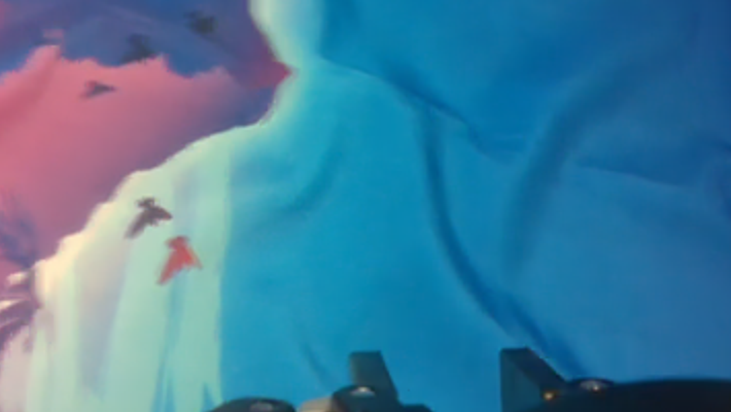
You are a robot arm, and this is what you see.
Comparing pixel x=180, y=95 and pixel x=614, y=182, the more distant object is pixel x=614, y=182.
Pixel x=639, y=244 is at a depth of 46.7 cm.
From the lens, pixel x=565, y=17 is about 53.1 cm away.
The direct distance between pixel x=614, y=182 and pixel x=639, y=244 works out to 3.4 cm.
